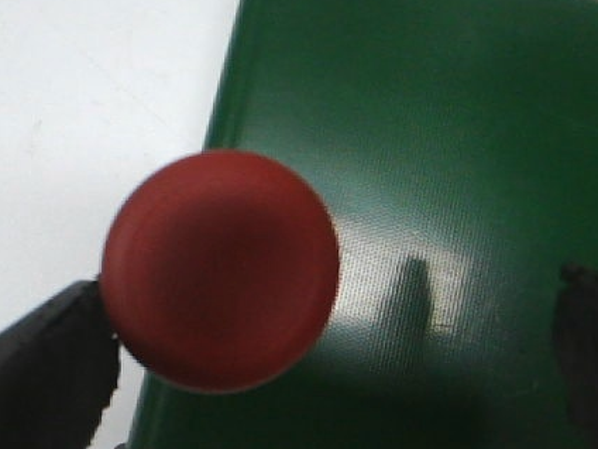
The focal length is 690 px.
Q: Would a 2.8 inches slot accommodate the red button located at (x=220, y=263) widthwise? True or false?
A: True.
